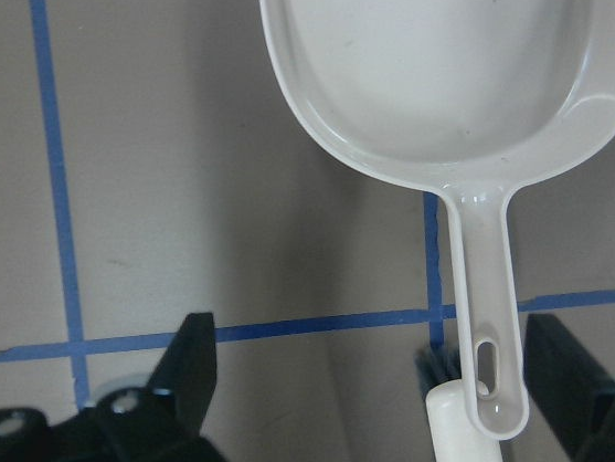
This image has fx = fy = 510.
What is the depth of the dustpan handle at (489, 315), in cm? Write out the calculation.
Actual size ≈ 13.1 cm
Edge pixels: (474, 185), (504, 437)
Apparent size = √((504 − 474)² + (437 − 185)²) = 254 px
Distance from the camera = focal length × actual size ÷ apparent size = 510 × 13.1 ÷ 254 = 26.3 cm
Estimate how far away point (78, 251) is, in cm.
32.2
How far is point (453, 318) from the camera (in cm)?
34.8
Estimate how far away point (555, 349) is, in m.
0.121
